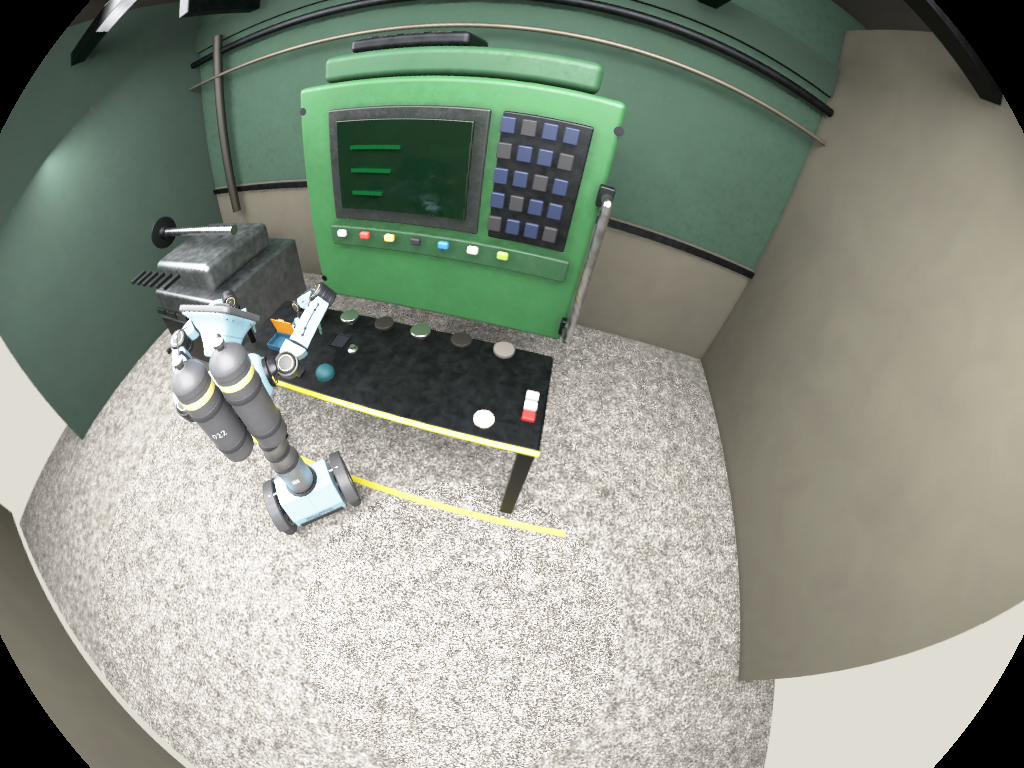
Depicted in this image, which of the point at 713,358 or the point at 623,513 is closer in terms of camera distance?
the point at 623,513

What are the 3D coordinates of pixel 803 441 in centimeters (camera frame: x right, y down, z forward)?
(190.3, 37.5, 165.5)

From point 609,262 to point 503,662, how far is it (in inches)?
122.53

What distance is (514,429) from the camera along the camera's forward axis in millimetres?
1514

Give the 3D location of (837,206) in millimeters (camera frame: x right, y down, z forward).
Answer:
(2277, -1242, 1391)

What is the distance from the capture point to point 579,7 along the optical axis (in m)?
1.275

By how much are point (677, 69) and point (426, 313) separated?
10.143ft

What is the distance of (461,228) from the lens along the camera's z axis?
1512mm

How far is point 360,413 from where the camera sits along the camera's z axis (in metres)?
2.388

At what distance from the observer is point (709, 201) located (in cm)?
223.1

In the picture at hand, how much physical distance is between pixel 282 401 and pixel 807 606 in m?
3.883

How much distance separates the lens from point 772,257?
2.242 meters

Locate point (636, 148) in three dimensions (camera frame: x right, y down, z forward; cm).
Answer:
(95.6, -180.8, 208.8)

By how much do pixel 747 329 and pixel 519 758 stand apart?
3590 millimetres

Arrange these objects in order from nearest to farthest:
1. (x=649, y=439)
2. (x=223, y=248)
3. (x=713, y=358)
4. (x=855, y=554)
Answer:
1. (x=855, y=554)
2. (x=223, y=248)
3. (x=649, y=439)
4. (x=713, y=358)

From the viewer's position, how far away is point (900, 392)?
36.48 inches

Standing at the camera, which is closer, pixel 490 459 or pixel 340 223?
pixel 340 223

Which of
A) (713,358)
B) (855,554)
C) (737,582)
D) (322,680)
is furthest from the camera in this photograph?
(713,358)

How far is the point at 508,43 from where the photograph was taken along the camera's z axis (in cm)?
162.8

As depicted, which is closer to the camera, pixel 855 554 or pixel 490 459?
pixel 855 554

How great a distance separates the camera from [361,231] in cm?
158.3

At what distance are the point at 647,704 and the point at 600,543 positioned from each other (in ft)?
3.755

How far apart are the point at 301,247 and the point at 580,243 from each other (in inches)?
133.82
